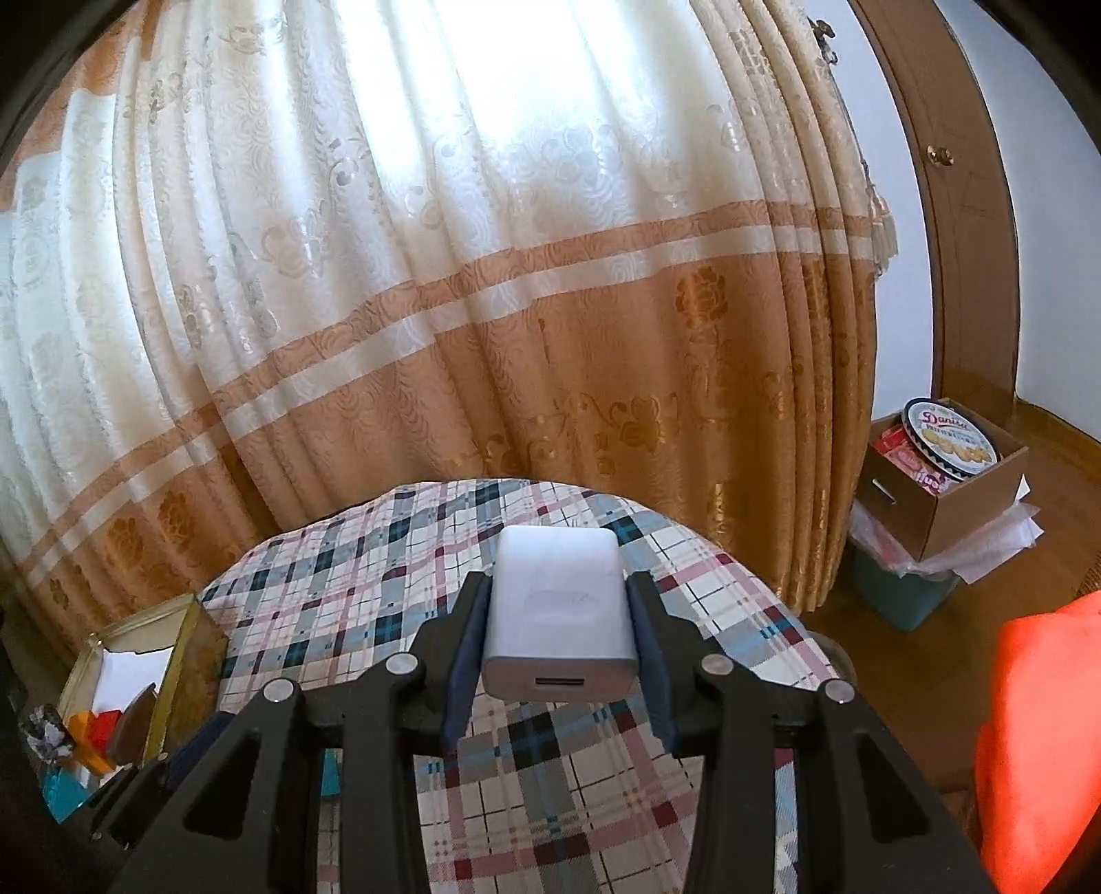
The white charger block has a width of 1.4 in.
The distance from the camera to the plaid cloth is 5.2 in.
